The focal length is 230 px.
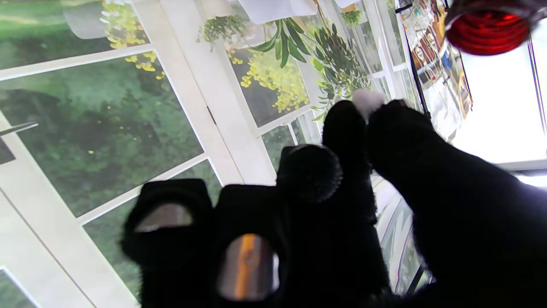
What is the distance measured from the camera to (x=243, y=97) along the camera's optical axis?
0.499 m

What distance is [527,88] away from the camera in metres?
2.522

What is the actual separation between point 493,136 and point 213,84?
3659 millimetres

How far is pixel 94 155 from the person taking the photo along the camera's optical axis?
13.32 inches

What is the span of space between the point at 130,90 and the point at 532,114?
3.829 meters

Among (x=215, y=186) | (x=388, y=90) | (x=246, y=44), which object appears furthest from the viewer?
(x=388, y=90)

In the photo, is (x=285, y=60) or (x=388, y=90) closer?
(x=285, y=60)

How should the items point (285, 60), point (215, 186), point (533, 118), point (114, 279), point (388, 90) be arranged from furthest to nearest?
point (533, 118), point (388, 90), point (285, 60), point (215, 186), point (114, 279)

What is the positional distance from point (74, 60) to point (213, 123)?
8.77 inches

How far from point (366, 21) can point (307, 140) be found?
617 mm

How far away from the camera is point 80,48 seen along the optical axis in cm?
33.4

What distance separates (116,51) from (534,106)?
3818 mm

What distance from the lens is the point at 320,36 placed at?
681 millimetres

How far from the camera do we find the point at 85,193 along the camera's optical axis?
330mm

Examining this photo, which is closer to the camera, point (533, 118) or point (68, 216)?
point (68, 216)

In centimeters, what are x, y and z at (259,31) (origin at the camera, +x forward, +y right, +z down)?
(52.3, -4.5, -27.0)

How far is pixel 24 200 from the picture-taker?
289 mm

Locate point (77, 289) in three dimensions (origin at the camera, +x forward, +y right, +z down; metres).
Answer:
(0.317, -0.278, 0.189)

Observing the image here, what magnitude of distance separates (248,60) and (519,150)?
147.77 inches

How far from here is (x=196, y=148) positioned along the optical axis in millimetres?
437

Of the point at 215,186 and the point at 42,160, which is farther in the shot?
the point at 215,186

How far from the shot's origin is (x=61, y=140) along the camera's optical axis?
31.6 centimetres

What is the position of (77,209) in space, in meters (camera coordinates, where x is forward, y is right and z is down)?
(0.322, -0.283, 0.081)
